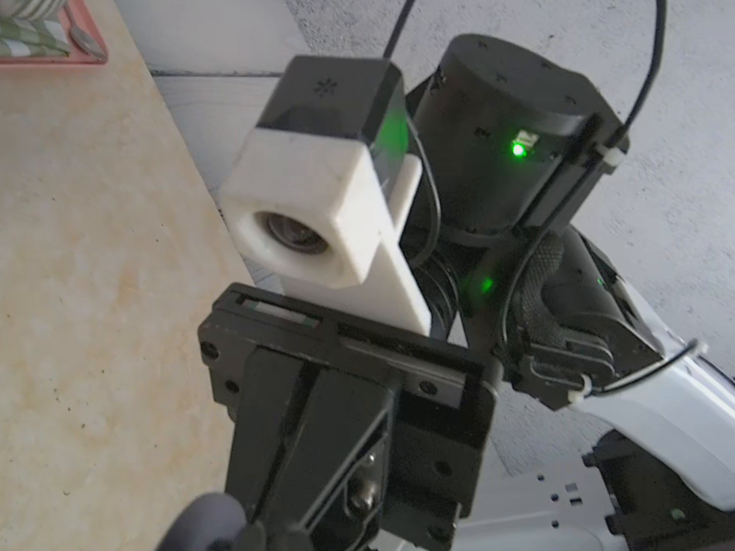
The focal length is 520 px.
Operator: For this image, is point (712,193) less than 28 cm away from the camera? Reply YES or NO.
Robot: NO.
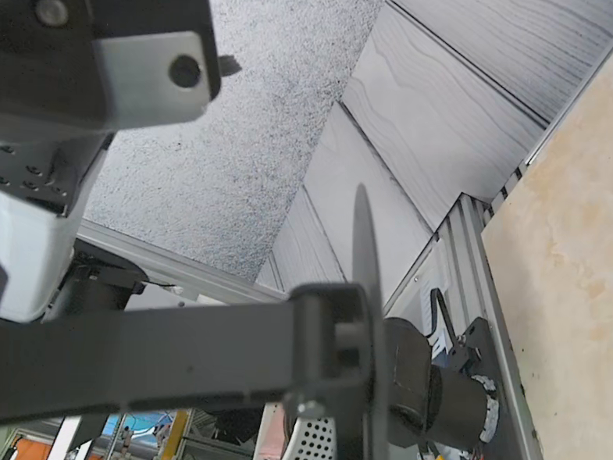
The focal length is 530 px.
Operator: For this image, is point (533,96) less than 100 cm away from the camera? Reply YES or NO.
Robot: YES.
